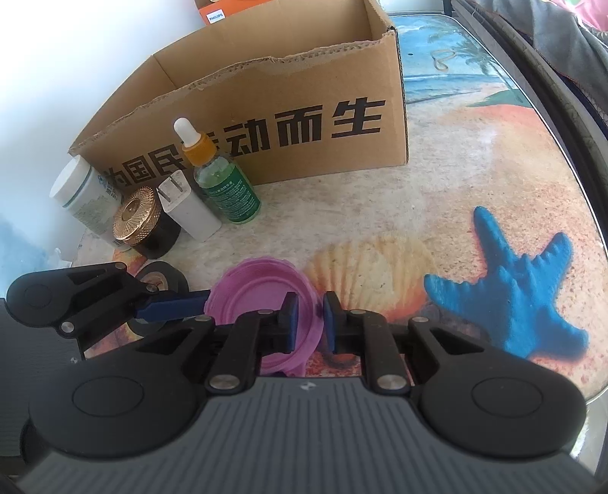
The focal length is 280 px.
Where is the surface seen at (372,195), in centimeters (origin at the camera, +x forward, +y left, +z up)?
(20.8, -4.8, 2.9)

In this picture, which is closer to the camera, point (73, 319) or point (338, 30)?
point (73, 319)

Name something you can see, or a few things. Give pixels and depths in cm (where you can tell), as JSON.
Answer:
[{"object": "black tape roll", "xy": [159, 285]}, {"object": "white bottle", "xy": [81, 193], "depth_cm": 19.7}]

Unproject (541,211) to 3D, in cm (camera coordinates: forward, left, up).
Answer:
(15.7, -17.2, 1.7)

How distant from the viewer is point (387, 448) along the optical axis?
0.123ft

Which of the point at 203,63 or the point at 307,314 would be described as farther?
the point at 203,63

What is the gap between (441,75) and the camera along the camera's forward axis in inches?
10.46

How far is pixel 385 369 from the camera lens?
0.061 m

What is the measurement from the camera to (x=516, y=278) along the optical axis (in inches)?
5.66

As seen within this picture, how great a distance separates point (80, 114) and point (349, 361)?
1.068 m

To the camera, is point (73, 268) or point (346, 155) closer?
point (73, 268)

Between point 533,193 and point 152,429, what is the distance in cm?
24.8

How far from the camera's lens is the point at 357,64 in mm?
139

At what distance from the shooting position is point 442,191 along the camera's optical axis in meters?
0.192

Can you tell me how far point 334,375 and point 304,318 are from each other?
40 millimetres

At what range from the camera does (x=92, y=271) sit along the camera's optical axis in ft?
0.437

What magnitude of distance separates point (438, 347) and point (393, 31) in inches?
5.90

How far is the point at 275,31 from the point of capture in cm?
29.7
